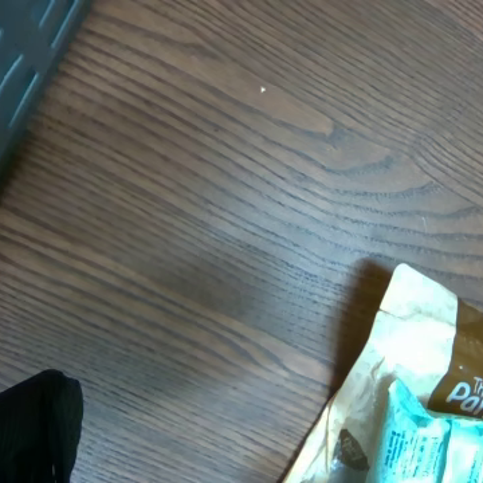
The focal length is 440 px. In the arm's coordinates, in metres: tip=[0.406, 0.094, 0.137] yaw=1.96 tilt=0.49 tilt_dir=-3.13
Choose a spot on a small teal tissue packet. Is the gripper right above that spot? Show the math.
Small teal tissue packet: at (436, 450)
Going straight down, the gripper lands at: (231, 302)
Offset right in the picture: about 0.088 m
Offset up in the picture: about -0.061 m
Picture right, in the arm's axes = (cos(yaw), sin(yaw)) = (cos(1.96), sin(1.96)) = (-0.379, 0.925)
Picture up, in the arm's axes = (-sin(yaw), cos(yaw)) = (-0.925, -0.379)
Move = offset right * picture right + offset up * picture up = 0.088 * (-0.379, 0.925) + (-0.061) * (-0.925, -0.379) = (0.023, 0.105) m
Target = tip + move = (0.406, 0.094) + (0.023, 0.105) = (0.429, 0.199) m
Length of the move = sqrt(0.023^2 + 0.105^2) = 0.107 m
Lined up (within 0.02 m)? 0.107 >= 0.02, so no
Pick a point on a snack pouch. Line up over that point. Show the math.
Snack pouch: at (436, 348)
Going straight down, the gripper lands at: (231, 302)
Offset right in the picture: about 0.099 m
Offset up in the picture: about -0.019 m
Picture right, in the arm's axes = (cos(yaw), sin(yaw)) = (cos(1.96), sin(1.96)) = (-0.379, 0.925)
Picture up, in the arm's axes = (-sin(yaw), cos(yaw)) = (-0.925, -0.379)
Move = offset right * picture right + offset up * picture up = 0.099 * (-0.379, 0.925) + (-0.019) * (-0.925, -0.379) = (-0.020, 0.099) m
Target = tip + move = (0.406, 0.094) + (-0.020, 0.099) = (0.386, 0.193) m
Length of the move = sqrt((-0.020)^2 + 0.099^2) = 0.101 m
Already lined up (within 0.02 m)? 0.101 >= 0.02, so no
